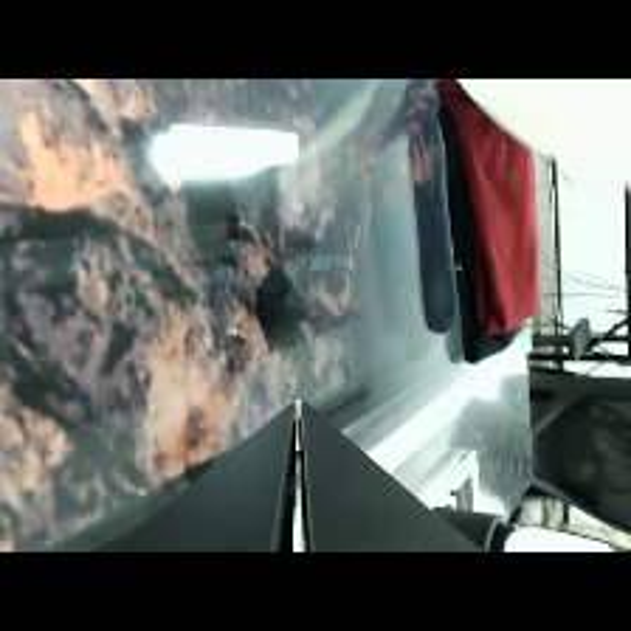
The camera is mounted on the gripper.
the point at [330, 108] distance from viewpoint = 65 cm
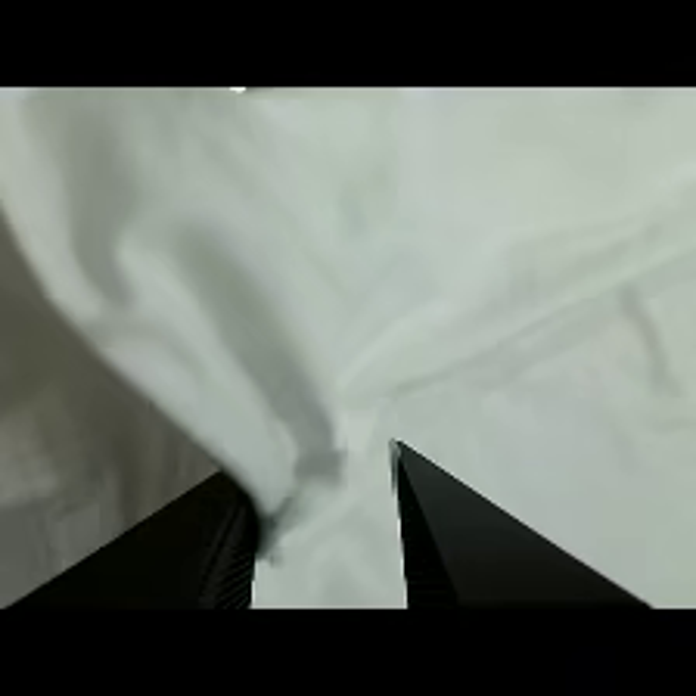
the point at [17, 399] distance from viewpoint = 21 cm
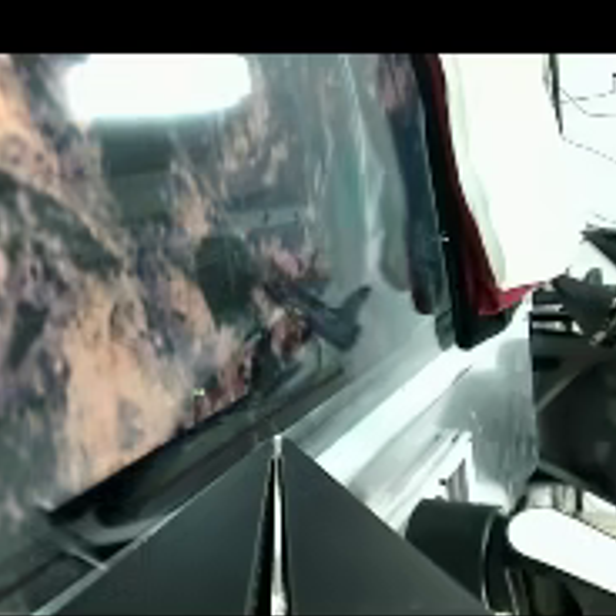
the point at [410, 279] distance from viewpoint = 85 cm
